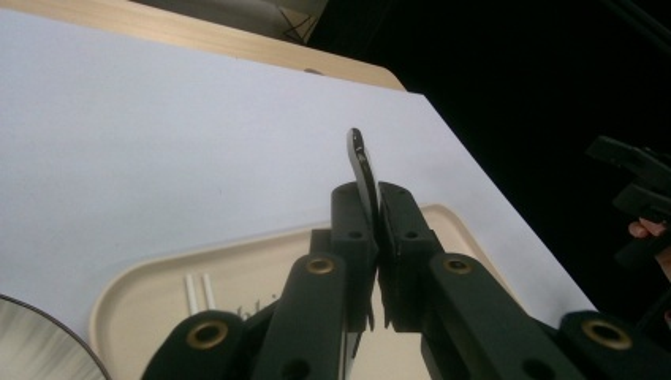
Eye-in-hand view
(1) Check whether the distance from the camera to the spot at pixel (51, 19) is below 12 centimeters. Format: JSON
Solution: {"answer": false}
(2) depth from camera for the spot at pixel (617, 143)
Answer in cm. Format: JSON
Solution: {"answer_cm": 36.8}
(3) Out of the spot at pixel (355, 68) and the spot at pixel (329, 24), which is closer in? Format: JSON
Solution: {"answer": "spot at pixel (355, 68)"}
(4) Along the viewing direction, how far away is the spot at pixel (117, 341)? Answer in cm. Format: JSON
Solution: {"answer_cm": 17.5}
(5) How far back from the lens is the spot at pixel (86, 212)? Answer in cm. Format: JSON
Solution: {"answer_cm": 20.8}
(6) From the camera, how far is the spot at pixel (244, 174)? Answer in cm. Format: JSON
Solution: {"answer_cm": 29.7}
